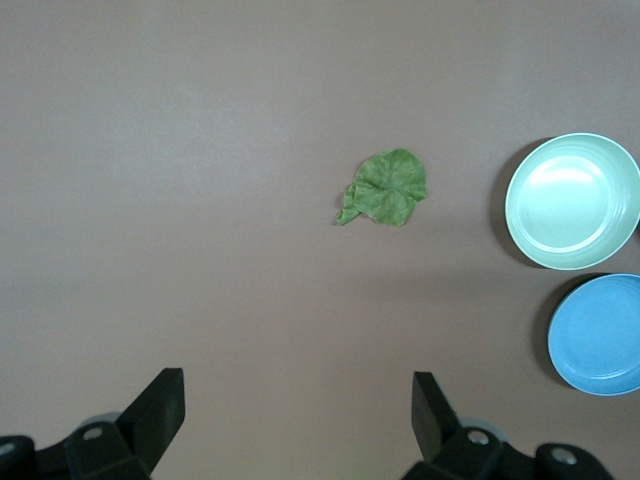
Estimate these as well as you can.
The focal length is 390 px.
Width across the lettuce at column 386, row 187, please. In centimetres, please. Best guess: 11.6 centimetres.
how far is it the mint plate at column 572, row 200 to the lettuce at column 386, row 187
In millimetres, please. Around 280 millimetres.
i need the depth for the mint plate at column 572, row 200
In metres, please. Looks like 0.574 metres.
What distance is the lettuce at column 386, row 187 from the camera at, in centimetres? That's 57.2 centimetres.
